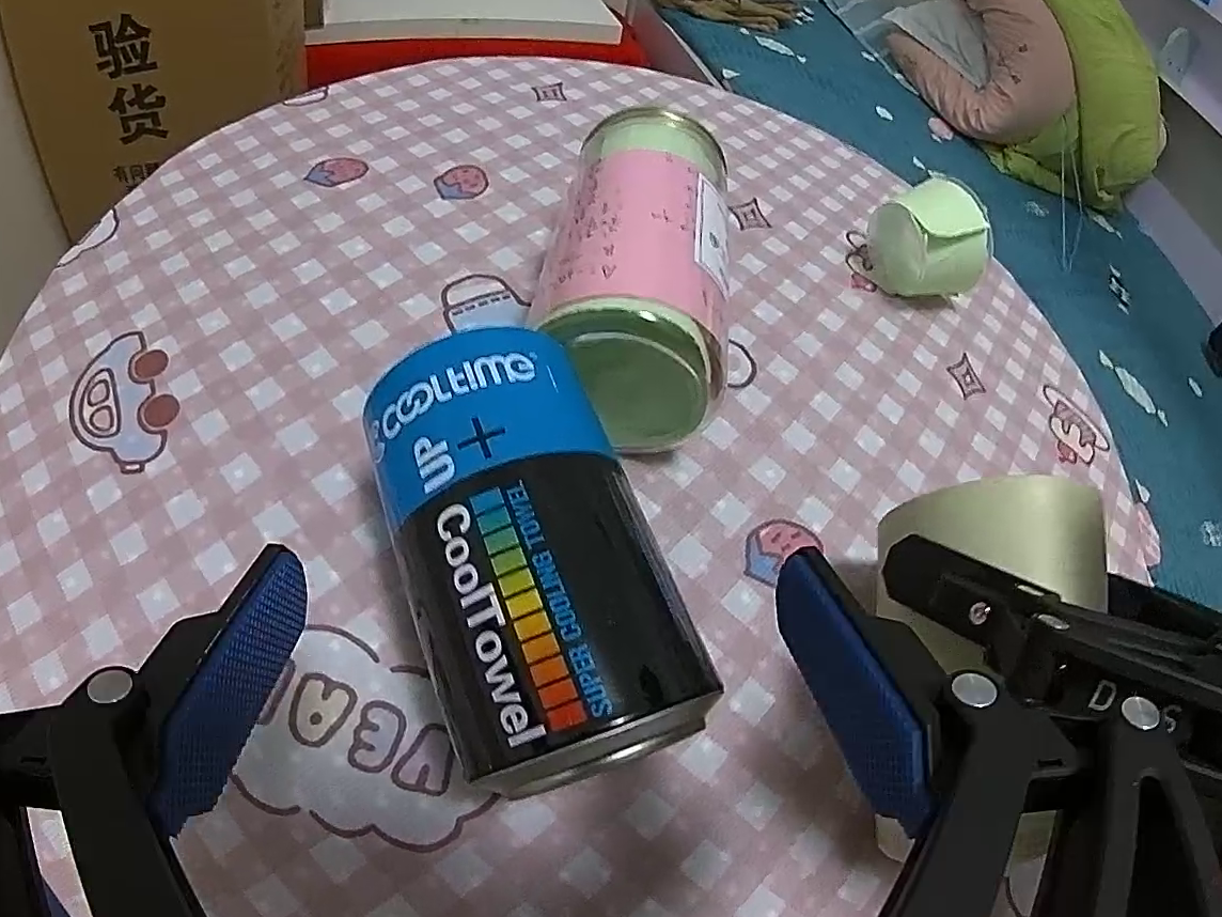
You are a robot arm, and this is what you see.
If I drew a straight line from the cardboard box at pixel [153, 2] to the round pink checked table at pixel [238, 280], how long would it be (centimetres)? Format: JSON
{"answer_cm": 78.3}

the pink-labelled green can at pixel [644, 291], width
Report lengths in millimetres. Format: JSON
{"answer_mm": 65}

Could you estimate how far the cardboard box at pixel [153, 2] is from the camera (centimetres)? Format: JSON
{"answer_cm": 71.6}

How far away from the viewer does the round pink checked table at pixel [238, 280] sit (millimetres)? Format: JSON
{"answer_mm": 272}

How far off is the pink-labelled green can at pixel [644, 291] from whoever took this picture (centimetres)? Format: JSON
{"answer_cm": 19.4}

